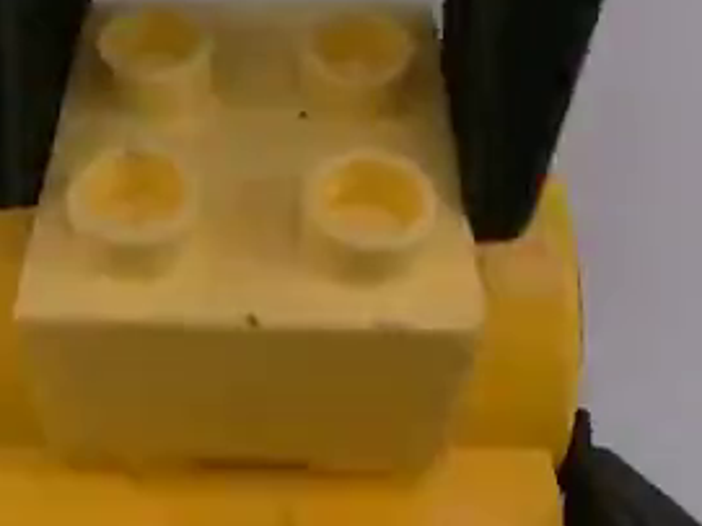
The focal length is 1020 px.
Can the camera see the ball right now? no
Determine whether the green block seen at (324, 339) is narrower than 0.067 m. The camera can't see the green block from here.
Where in the image do you see a pale yellow block, and how far from the camera (in m)? (252, 356), 0.069 m
